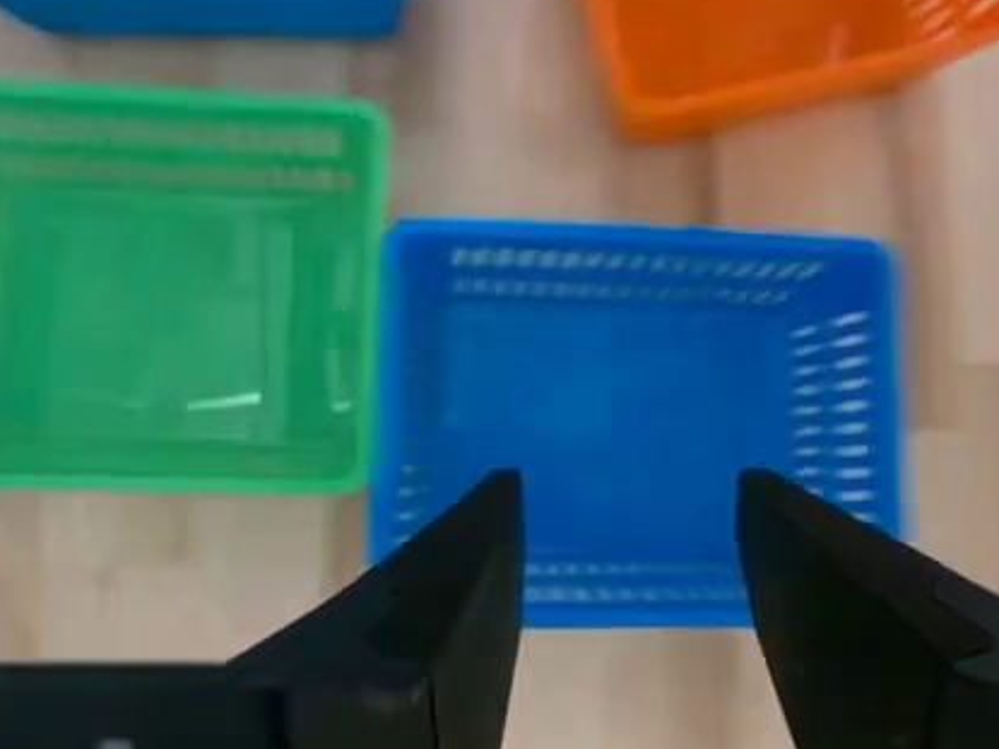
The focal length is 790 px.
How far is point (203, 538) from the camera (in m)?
0.255
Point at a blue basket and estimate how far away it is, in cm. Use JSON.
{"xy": [631, 417], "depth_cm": 27.2}
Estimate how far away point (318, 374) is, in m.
0.263
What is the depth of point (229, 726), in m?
0.035
